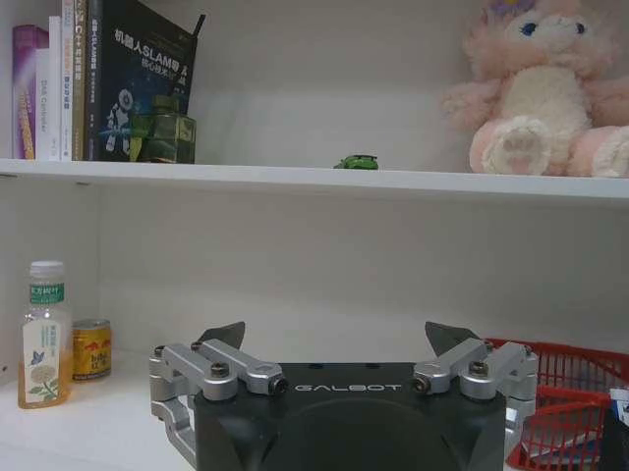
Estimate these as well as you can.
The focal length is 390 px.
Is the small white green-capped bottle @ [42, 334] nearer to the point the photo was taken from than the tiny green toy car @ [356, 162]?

No

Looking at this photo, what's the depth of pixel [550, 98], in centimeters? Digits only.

45.4

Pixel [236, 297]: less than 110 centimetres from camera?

Yes

